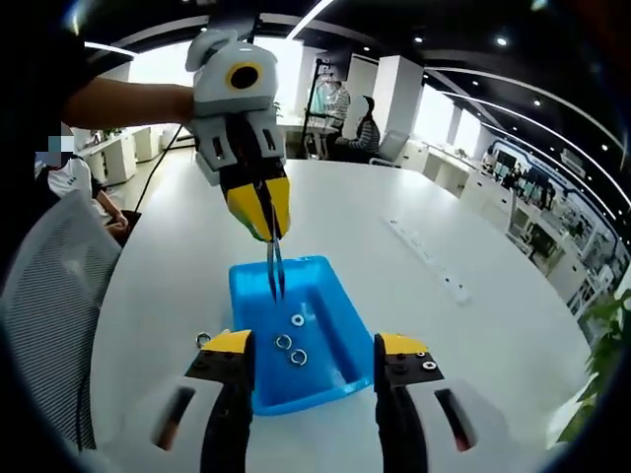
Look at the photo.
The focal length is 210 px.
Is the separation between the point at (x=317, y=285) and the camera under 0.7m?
Yes
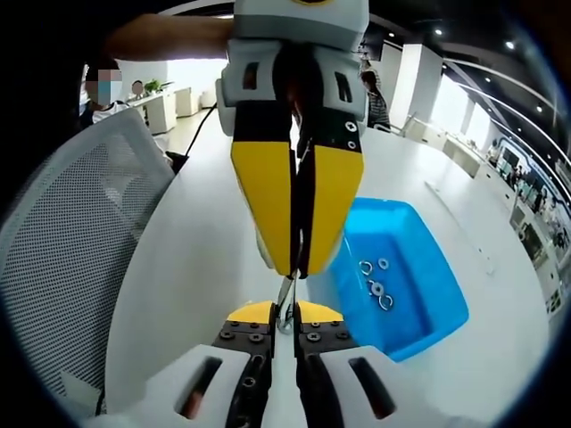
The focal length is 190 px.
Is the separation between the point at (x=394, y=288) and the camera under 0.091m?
No
